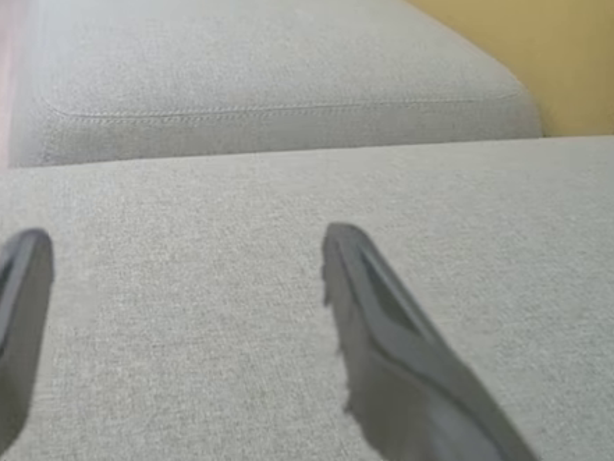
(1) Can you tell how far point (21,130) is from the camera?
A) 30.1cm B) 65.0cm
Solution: B)
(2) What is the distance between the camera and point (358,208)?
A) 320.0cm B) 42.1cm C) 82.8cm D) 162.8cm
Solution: B)
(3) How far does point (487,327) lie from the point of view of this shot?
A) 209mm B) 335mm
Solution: B)
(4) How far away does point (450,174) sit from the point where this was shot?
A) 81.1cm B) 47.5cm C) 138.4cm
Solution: B)
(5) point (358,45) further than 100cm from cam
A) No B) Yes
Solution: A)
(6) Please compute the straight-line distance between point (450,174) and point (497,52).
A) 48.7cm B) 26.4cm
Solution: A)
